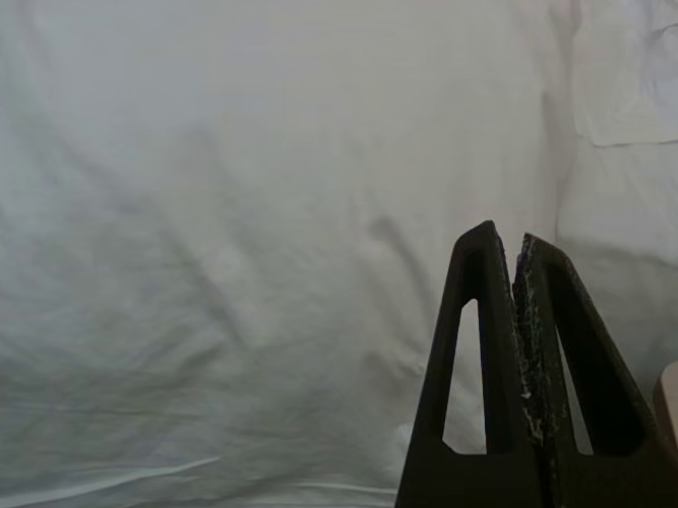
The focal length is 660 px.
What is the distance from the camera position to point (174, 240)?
34.8cm

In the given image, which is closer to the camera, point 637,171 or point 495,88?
point 495,88

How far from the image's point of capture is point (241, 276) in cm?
34.4

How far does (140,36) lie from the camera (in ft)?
1.26

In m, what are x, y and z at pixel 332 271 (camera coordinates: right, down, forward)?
(-0.002, 0.009, 0.335)

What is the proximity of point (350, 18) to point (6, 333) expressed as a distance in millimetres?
242

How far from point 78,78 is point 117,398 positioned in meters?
0.17

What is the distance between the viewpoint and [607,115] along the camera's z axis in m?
0.43

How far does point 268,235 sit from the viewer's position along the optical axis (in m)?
0.34

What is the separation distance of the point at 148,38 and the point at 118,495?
0.26 meters

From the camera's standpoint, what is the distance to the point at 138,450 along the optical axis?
39.9cm

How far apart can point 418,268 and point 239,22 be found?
0.17 meters

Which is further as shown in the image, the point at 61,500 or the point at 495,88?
the point at 61,500

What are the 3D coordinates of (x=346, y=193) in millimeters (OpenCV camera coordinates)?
(5, -30, 336)

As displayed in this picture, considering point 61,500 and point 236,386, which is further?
point 61,500

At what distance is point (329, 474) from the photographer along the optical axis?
394 millimetres

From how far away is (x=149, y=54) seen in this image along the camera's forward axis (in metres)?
0.37

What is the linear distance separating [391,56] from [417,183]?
0.246 ft

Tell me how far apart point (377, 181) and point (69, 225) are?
15.3 centimetres

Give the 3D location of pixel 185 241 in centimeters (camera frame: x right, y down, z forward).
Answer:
(-7.4, -0.6, 34.7)

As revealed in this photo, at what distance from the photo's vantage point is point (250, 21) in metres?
0.38
